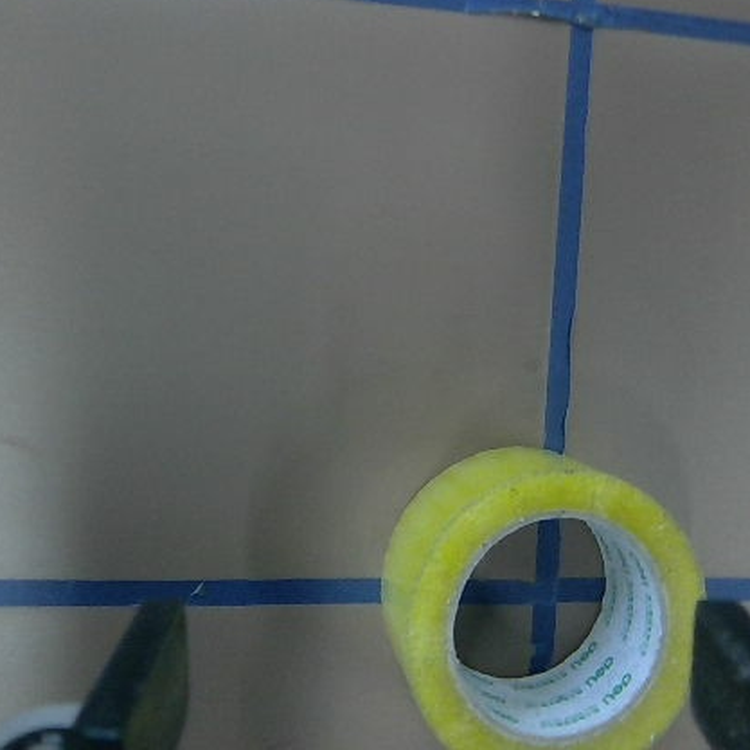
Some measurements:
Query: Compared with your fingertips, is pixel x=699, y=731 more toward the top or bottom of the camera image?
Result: bottom
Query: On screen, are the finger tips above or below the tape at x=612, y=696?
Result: above
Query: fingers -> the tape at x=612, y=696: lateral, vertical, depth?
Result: right: 3.0 in, down: 3.8 in, forward: 5.5 in
